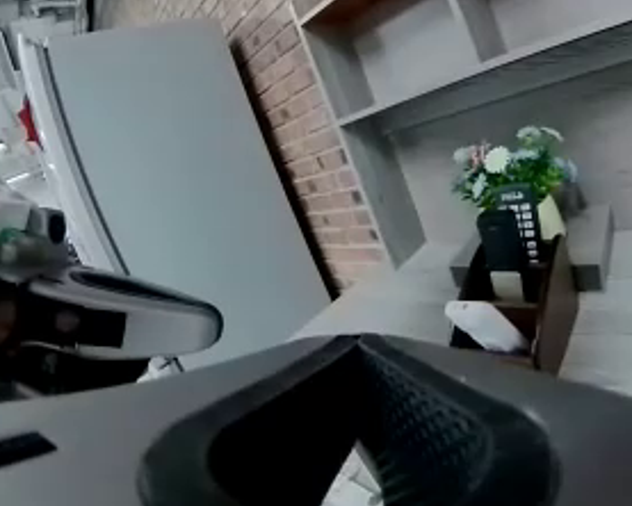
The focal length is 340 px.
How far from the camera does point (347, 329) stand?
2.039 ft

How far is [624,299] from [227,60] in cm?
107.4

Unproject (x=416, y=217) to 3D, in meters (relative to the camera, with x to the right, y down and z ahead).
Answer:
(0.233, -0.078, 0.779)

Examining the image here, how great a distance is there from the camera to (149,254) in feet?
2.704

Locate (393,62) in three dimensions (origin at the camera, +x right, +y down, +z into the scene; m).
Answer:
(0.155, -0.383, 0.615)

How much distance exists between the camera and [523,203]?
0.354m

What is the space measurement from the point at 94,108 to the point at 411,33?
2.439 ft

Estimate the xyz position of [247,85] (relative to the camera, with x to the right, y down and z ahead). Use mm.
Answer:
(-236, -538, 1036)

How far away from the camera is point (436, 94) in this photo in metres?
0.567

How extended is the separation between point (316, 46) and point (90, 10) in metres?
2.918

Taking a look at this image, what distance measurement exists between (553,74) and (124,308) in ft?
1.947

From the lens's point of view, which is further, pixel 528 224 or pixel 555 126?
pixel 555 126

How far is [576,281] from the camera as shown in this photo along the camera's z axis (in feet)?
1.335

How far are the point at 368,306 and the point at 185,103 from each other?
27.37 inches

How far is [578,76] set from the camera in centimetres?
39.1

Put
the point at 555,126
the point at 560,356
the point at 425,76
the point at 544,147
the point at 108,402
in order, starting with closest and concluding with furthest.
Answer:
the point at 108,402, the point at 560,356, the point at 544,147, the point at 555,126, the point at 425,76

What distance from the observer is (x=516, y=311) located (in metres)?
0.339

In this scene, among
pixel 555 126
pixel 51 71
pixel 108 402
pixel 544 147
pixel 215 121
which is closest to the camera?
pixel 108 402

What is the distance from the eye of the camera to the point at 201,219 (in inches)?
35.50

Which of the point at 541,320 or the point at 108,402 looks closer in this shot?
the point at 108,402

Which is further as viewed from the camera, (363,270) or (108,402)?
(363,270)

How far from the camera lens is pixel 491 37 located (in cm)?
41.5

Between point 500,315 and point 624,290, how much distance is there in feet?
0.791
